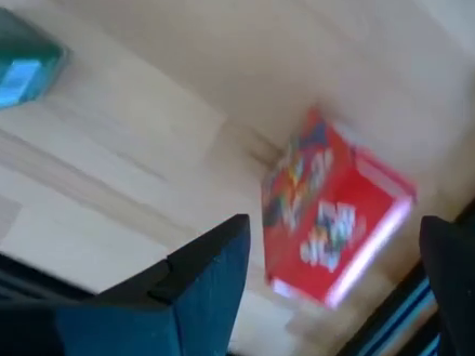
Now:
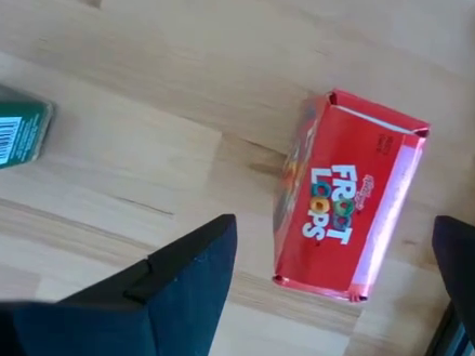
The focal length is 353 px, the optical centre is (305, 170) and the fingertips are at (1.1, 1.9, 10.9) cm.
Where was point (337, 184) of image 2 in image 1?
[338, 220]
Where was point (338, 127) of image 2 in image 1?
[349, 173]
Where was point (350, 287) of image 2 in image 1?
[324, 296]
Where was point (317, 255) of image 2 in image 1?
[307, 269]
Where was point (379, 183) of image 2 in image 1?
[368, 229]
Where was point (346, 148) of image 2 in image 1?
[351, 193]
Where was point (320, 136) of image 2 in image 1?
[333, 177]
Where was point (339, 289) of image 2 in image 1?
[316, 296]
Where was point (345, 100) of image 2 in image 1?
[362, 159]
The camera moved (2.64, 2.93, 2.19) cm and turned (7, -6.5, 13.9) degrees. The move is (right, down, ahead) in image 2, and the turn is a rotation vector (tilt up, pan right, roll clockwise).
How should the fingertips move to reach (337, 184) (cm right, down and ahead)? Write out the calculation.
Match in image 1: (338, 220)
Lens distortion: small
Corrected for the turn = (338, 220) rotated by (-7, 6.5, -13.9) degrees = (397, 251)
Shift in y = 251 − 184 = 67 px
Pixels from centre = 251 − 170 = 81 px
Depth = (focal length × move down − pixels from centre × move ahead) / shift = (353 × 2.93 − 81 × 2.19) / 67 = (1034.29 − 177.39) / 67 = 856.9 / 67 = 12.8 cm
Right of the camera = (x − centre x) × depth / focal length = (337 − 305) × 12.8 / 353 = 1.2 cm
Down from the camera = (y − centre y) × depth / focal length = (184 − 170) × 12.8 / 353 = 0.5 cm
Offset = (right, down, depth) − fingertips = (1.2, 0.5, 12.8) − (1.1, 1.9, 10.9) = (0.1, -1.4, 1.9) cm
Between the fingers? no
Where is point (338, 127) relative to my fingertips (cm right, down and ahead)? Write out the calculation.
Match in image 1: (349, 173)
Lens distortion: small
Corrected for the turn = (349, 173) rotated by (-7, 6.5, -13.9) degrees = (395, 201)
Shift in y = 201 − 127 = 74 px
Pixels from centre = 201 − 170 = 31 px
Depth = (focal length × move down − pixels from centre × move ahead) / shift = (353 × 2.93 − 31 × 2.19) / 74 = (1034.29 − 67.89) / 74 = 966.4 / 74 = 13.1 cm
Right of the camera = (x − centre x) × depth / focal length = (338 − 305) × 13.1 / 353 = 1.2 cm
Down from the camera = (y − centre y) × depth / focal length = (127 − 170) × 13.1 / 353 = -1.6 cm
Offset = (right, down, depth) − fingertips = (1.2, -1.6, 13.1) − (1.1, 1.9, 10.9) = (0.1, -3.5, 2.2) cm
Between the fingers? no
